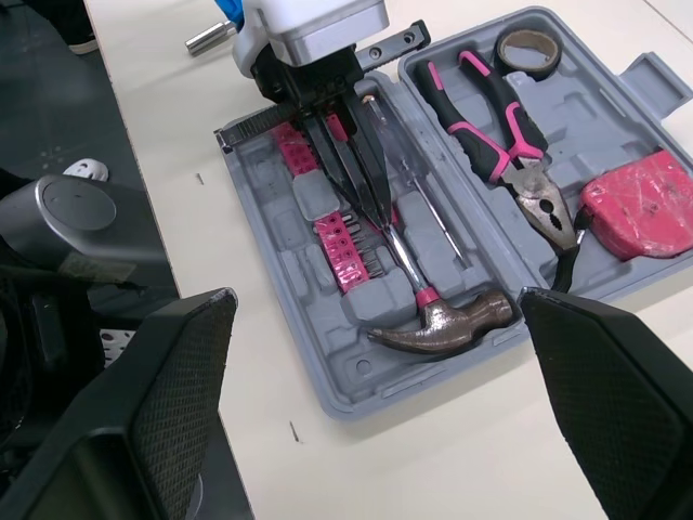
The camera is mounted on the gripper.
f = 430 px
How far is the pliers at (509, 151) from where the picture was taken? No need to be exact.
about 26 centimetres

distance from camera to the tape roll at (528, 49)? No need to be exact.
about 29 centimetres

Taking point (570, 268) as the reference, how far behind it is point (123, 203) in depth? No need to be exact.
about 13 centimetres

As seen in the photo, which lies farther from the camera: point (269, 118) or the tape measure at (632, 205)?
point (269, 118)

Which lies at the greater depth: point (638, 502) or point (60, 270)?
point (60, 270)

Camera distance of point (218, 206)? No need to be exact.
about 27 centimetres

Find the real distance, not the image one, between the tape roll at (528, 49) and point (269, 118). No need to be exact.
about 19 centimetres

